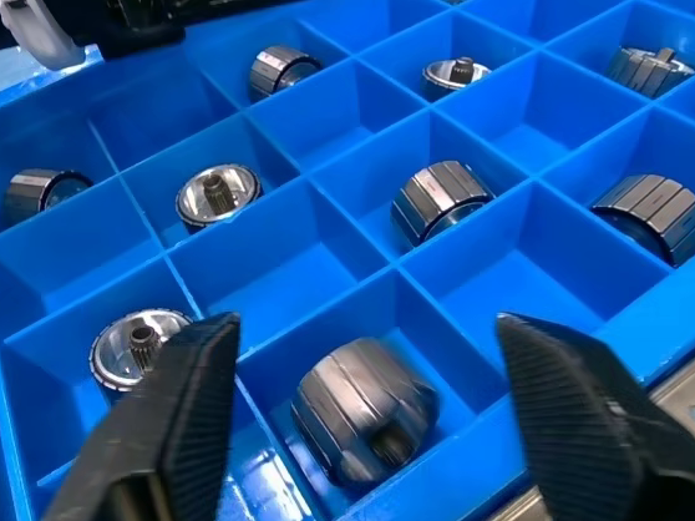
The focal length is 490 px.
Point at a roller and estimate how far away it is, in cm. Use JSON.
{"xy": [364, 413], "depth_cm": 11.8}
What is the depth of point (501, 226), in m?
0.153
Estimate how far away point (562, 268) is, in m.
0.153
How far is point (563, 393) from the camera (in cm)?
7.6
